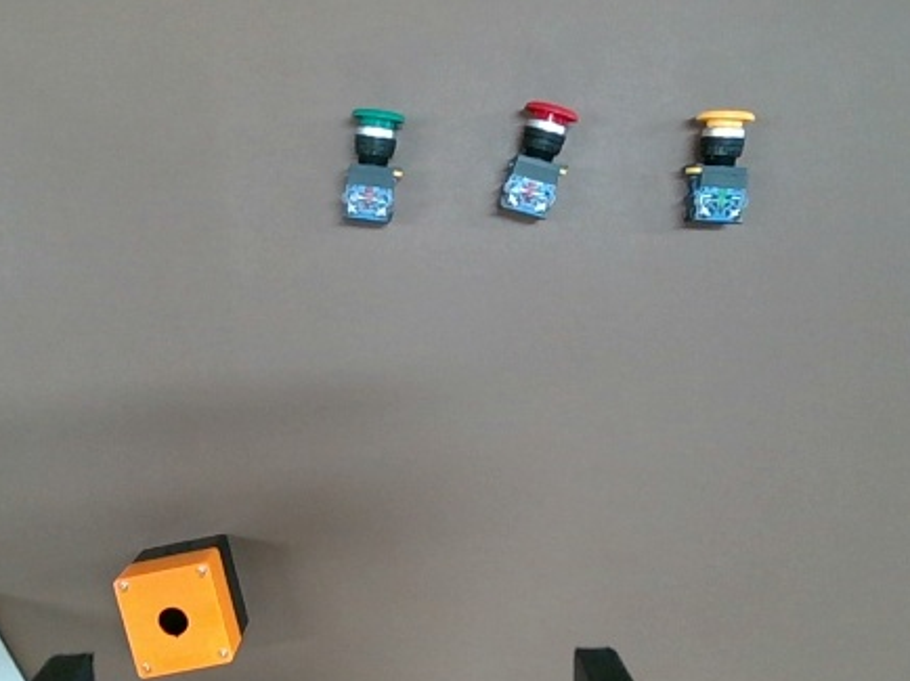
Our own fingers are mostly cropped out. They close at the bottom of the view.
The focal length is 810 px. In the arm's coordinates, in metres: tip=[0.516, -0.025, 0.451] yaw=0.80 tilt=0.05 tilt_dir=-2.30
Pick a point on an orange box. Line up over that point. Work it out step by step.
Orange box: pixel (181, 602)
Spot straight below the gripper: (399, 377)
Gap right in the picture ≈ -0.157 m
Gap up in the picture ≈ -0.153 m
Picture right, in the arm's axes = (cos(yaw), sin(yaw)) = (cos(0.80), sin(0.80)) = (0.697, 0.717)
Picture up, in the arm's axes = (-sin(yaw), cos(yaw)) = (-0.717, 0.697)
Move = gap right * picture right + gap up * picture up = -0.157 * (0.697, 0.717) + (-0.153) * (-0.717, 0.697) = (0.000, -0.219) m
Goal = tip + move = (0.516, -0.025) + (0.000, -0.219) = (0.516, -0.244) m
Distance to move = sqrt(0.000^2 + (-0.219)^2) = 0.219 m
Lined up to begin with (within 0.02 m)? 0.219 >= 0.02, so no
